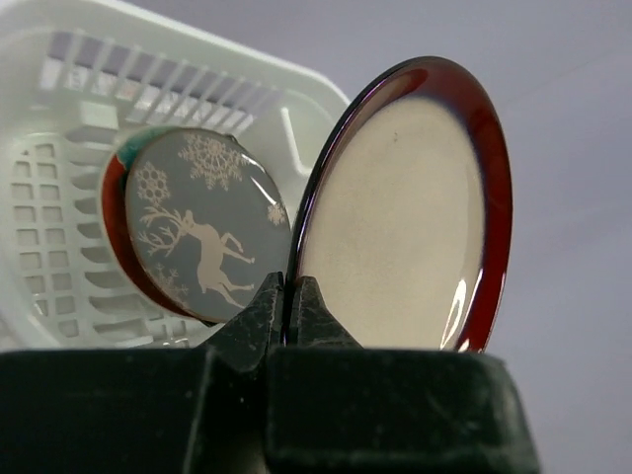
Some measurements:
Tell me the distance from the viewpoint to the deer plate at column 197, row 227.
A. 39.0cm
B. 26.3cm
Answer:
A. 39.0cm
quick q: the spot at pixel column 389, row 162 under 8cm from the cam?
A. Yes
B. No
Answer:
B. No
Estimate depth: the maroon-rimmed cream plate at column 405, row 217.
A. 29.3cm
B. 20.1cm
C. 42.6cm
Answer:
B. 20.1cm
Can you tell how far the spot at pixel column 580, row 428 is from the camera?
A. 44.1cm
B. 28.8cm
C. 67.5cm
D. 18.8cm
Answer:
C. 67.5cm
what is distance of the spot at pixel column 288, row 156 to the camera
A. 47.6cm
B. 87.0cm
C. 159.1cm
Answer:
A. 47.6cm
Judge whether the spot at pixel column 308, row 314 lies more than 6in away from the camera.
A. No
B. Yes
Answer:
A. No
